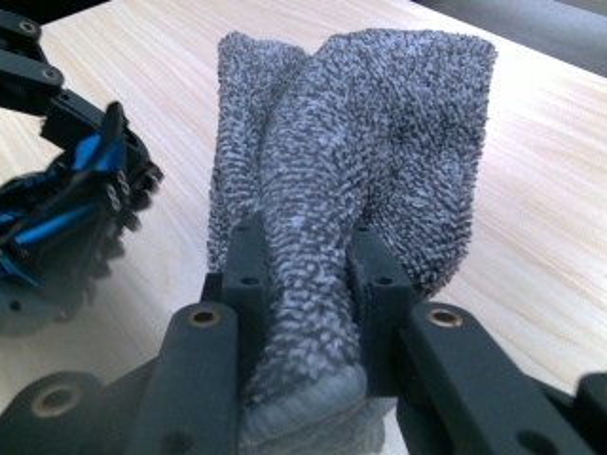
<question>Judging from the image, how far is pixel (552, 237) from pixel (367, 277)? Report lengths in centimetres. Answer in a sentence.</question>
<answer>The 3D distance between pixel (552, 237) and pixel (367, 277) comes to 21.1 cm.</answer>
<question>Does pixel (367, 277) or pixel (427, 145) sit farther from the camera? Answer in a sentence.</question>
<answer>Of the two, pixel (367, 277) and pixel (427, 145), the farther is pixel (427, 145).</answer>
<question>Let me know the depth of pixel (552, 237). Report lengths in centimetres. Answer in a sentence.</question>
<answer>Measured from the camera, pixel (552, 237) is 24.7 cm away.</answer>
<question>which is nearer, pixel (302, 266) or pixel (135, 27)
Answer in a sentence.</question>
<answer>Weighing pixel (302, 266) against pixel (135, 27) for camera distance, the nearer is pixel (302, 266).</answer>
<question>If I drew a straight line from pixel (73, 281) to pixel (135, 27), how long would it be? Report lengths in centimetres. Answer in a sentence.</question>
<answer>A straight line from pixel (73, 281) to pixel (135, 27) would be 37.8 cm long.</answer>
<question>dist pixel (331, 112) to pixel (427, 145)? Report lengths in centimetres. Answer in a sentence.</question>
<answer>Measured in 3D, the distance from pixel (331, 112) to pixel (427, 145) is 3.2 cm.</answer>
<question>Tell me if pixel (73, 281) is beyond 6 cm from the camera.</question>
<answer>Yes.</answer>
